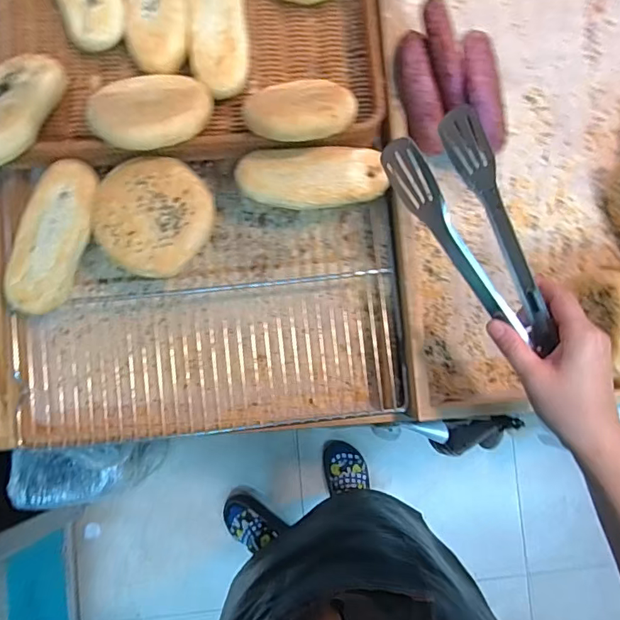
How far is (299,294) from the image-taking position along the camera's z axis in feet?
1.88

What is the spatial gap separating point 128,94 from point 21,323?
25.7 cm

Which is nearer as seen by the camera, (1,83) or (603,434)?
(603,434)

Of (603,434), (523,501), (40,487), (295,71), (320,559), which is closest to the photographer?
(603,434)

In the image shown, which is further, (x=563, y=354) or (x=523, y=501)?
(x=523, y=501)

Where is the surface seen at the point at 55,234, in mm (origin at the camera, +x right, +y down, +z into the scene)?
(-246, -71, 510)

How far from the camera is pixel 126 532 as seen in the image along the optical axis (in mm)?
1330

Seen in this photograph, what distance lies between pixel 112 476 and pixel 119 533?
0.42m

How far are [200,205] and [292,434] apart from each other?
3.111ft

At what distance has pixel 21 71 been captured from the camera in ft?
1.70

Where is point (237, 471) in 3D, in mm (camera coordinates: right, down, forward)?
(-195, 453, 1335)

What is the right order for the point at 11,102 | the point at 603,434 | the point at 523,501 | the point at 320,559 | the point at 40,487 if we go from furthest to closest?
1. the point at 523,501
2. the point at 40,487
3. the point at 320,559
4. the point at 11,102
5. the point at 603,434

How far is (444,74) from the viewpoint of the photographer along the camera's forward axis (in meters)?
0.50

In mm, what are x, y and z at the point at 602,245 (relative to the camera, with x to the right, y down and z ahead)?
(356, -76, 569)

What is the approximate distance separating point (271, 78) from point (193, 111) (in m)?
0.12

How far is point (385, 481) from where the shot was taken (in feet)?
4.39

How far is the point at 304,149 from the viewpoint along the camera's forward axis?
519 mm

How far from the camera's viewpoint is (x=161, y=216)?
0.51m

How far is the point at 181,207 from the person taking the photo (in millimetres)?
510

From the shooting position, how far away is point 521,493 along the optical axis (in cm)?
130.1

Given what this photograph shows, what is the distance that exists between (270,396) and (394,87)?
1.173 feet

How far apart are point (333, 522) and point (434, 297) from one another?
1.446 feet

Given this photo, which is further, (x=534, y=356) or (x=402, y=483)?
(x=402, y=483)
